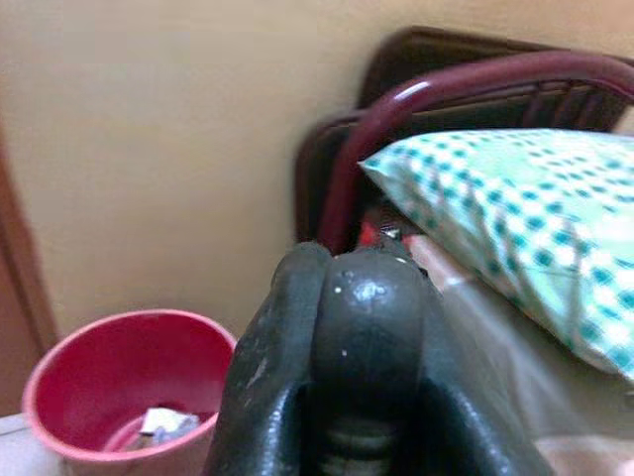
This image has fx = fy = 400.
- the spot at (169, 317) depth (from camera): 73.0 cm
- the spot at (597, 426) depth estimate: 34.7 cm
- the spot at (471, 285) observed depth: 46.1 cm
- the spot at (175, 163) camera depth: 61.6 cm
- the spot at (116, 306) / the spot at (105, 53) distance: 43.7 cm
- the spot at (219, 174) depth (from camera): 65.3 cm
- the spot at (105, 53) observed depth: 50.3 cm
